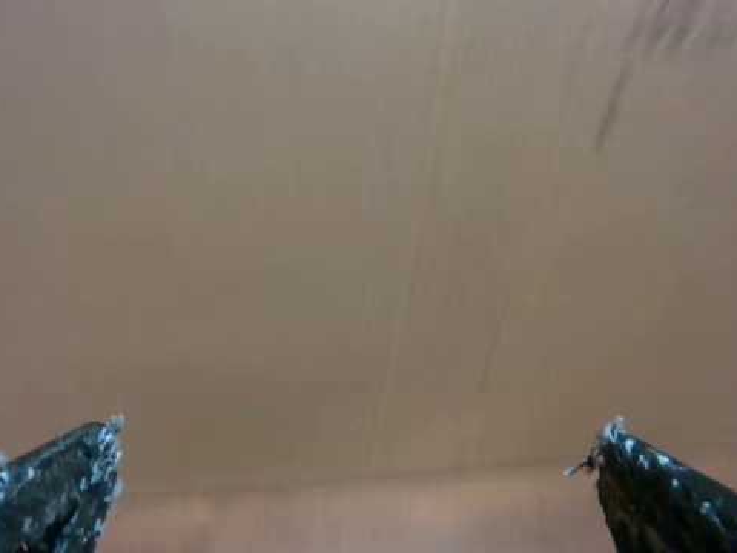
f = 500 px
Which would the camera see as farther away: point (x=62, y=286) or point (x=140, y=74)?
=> Point (x=62, y=286)
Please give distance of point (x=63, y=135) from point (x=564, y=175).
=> Roughly 49.3 cm
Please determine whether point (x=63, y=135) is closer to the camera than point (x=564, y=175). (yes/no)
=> Yes
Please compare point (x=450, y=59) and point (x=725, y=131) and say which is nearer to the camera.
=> Point (x=450, y=59)
